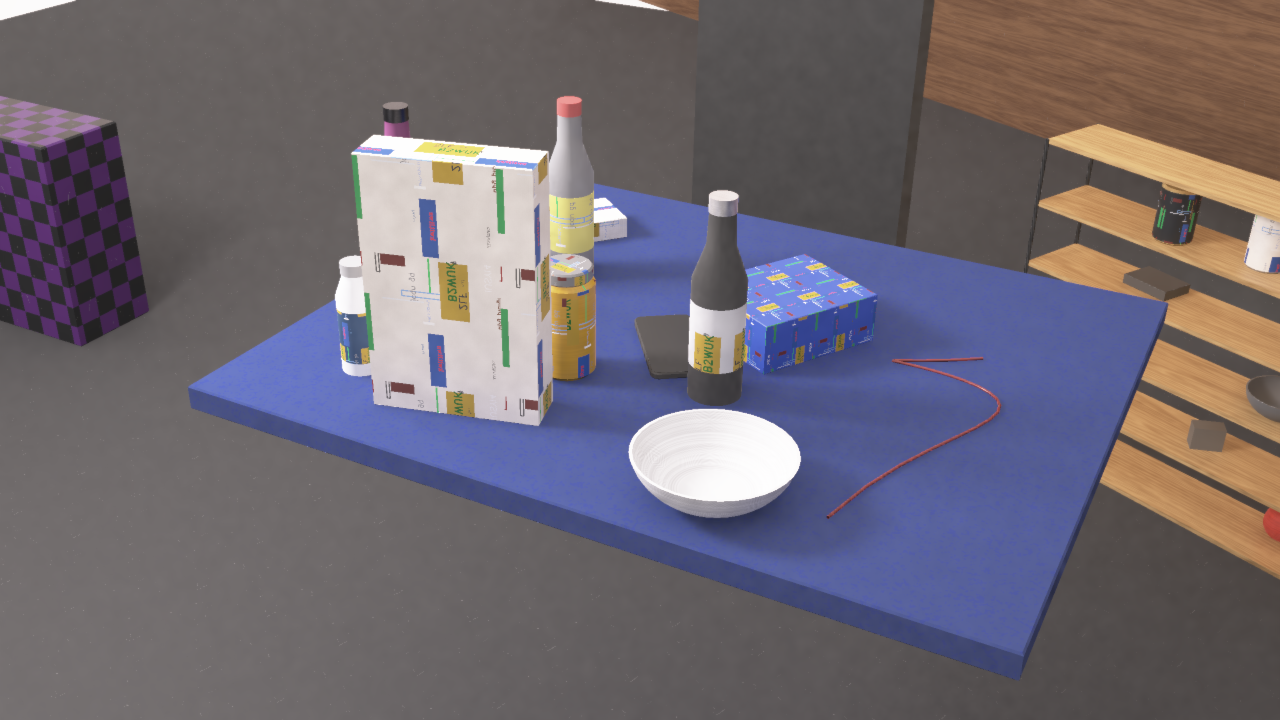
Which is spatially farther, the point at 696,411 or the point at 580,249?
the point at 580,249

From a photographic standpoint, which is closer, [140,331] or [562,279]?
[562,279]

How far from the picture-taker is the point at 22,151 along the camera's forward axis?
3.063 m

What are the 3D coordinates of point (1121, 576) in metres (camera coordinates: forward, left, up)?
(2.539, -0.906, -0.408)

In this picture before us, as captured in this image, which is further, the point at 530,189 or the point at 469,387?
the point at 469,387

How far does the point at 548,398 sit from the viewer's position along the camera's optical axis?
1441mm

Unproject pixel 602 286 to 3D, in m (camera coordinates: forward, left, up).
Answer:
(1.718, 0.048, 0.094)

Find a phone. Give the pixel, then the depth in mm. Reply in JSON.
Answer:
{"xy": [665, 344], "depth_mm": 1564}

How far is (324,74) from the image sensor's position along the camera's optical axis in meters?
5.275

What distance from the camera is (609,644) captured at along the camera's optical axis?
2.346m

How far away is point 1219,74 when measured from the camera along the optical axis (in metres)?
4.152

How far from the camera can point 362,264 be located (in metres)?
1.370

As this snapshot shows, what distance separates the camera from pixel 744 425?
135.2cm

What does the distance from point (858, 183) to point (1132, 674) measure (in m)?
1.175

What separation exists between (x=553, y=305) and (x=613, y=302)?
0.234m

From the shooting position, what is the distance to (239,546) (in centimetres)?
257.8

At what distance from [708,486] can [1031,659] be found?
1248 mm

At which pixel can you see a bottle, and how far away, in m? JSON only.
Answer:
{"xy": [718, 309], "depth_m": 1.402}

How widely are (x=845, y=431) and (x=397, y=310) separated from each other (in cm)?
48.3
